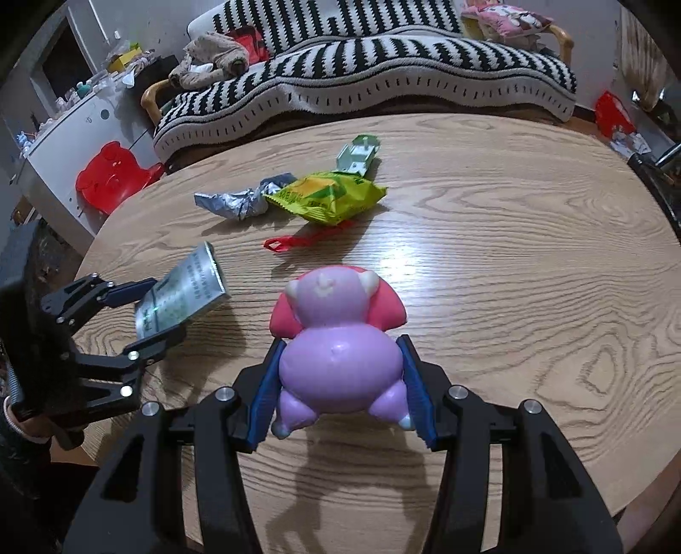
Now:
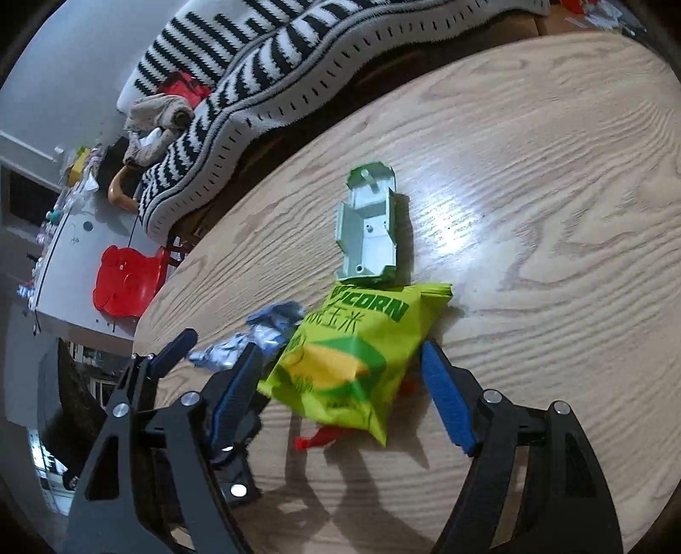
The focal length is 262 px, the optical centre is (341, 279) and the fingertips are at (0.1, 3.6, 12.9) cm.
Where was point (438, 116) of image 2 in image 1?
[421, 134]
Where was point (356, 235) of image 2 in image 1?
[345, 167]
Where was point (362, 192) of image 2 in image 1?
[359, 148]
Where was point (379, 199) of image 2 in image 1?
[366, 153]
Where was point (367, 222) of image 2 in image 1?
[354, 162]
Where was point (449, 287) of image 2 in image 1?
[385, 189]
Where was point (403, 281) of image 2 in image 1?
[365, 178]
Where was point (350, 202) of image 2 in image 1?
[350, 150]
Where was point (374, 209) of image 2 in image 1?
[361, 158]
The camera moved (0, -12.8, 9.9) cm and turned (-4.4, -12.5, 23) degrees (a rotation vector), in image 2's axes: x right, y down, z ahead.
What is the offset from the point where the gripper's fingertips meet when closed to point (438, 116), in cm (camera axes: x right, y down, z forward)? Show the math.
In image 1: (421, 134)
Lens distortion: too large to triangulate
Depth by eye: about 16.9 cm
Right of the camera: about 7.7 cm
Down from the camera: about -13.0 cm
Offset = (right, down, depth) - fingertips = (7.7, -13.0, 16.9) - (0.1, 3.6, 12.9) = (7.6, -16.6, 4.0) cm
Between the fingers? no
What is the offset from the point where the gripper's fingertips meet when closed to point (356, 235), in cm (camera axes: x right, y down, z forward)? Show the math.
In image 1: (345, 167)
Lens distortion: too large to triangulate
Depth by eye: about 15.3 cm
Right of the camera = (x - centre x) * depth / focal length = (356 - 341) * 15.3 / 262 = 0.9 cm
Down from the camera = (y - centre y) * depth / focal length = (235 - 279) * 15.3 / 262 = -2.6 cm
Offset = (right, down, depth) - fingertips = (0.9, -2.6, 15.3) - (0.1, 3.6, 12.9) = (0.8, -6.2, 2.4) cm
Between the fingers? no
